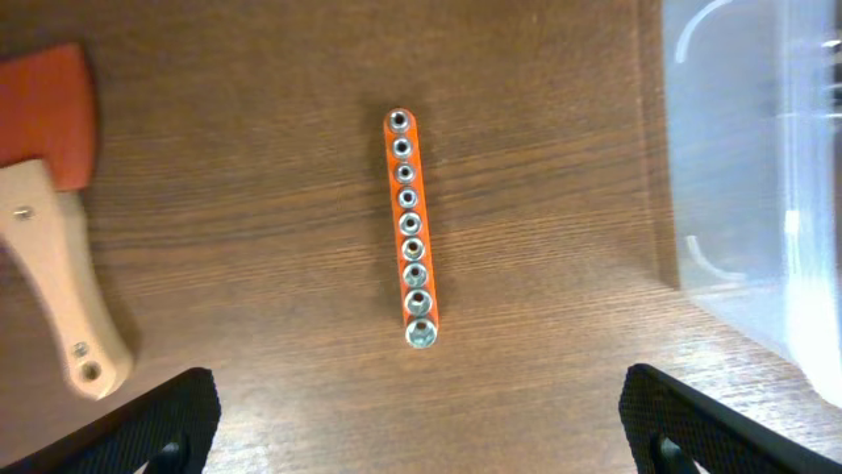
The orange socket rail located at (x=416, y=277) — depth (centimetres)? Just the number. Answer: 21.8
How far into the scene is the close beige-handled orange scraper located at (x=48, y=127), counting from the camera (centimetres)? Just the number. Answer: 21.4
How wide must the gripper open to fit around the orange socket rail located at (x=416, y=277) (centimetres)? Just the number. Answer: 1.7
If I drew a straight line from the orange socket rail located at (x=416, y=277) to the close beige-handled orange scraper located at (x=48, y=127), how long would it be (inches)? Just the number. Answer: 7.9
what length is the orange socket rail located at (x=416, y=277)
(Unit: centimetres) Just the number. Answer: 12.0
